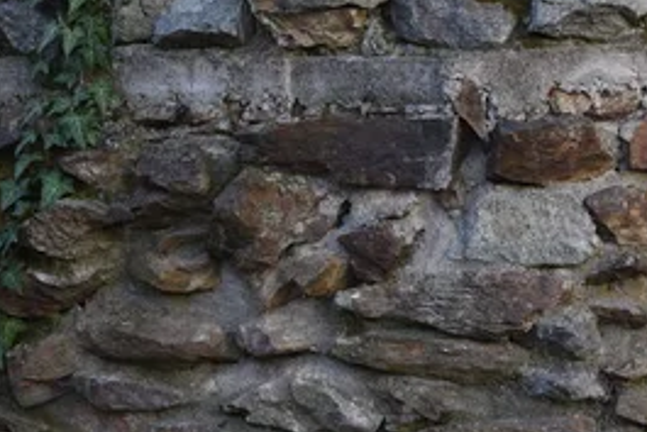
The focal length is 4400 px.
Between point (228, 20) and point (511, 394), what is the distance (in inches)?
34.4

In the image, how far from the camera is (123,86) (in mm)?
8365

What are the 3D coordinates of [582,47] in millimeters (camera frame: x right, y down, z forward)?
(467, -304, 7942)

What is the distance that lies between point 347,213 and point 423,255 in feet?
0.59

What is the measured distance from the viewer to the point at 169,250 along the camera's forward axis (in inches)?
322

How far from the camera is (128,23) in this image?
8.35 m

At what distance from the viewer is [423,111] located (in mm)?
7910

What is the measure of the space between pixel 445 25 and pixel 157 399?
88 cm

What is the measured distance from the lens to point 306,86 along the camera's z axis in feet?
26.5

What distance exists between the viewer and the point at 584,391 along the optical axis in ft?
25.5

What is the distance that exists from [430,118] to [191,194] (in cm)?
52

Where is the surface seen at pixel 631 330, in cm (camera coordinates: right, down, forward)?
(55, 21, 795)

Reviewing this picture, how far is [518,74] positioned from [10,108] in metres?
1.13

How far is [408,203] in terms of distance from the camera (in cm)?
796

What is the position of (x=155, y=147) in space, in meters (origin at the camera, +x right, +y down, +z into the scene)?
(-0.32, -0.13, 8.24)

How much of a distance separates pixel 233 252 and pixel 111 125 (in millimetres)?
433

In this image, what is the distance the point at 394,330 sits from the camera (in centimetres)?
792

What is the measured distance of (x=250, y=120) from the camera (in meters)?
8.18
